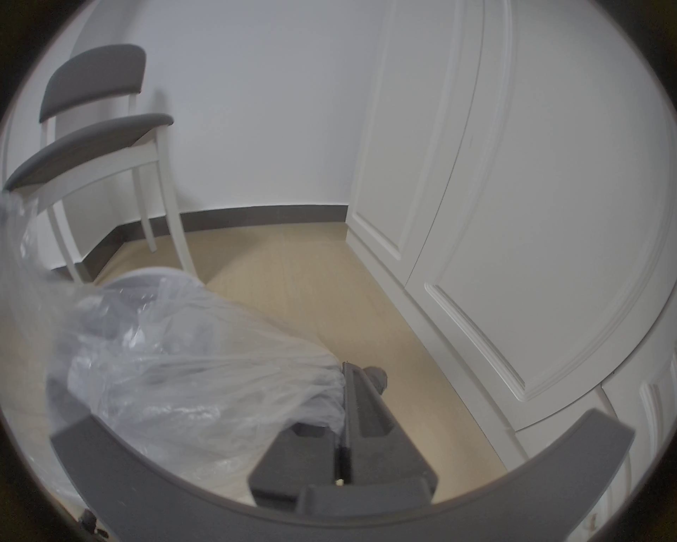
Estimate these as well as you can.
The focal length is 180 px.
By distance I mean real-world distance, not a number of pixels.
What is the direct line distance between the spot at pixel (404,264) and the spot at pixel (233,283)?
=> 18.8 in
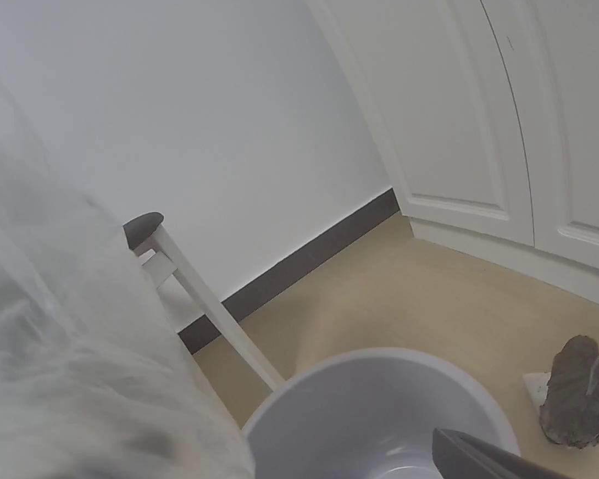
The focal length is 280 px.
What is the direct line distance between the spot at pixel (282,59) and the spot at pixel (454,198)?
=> 24.5 in
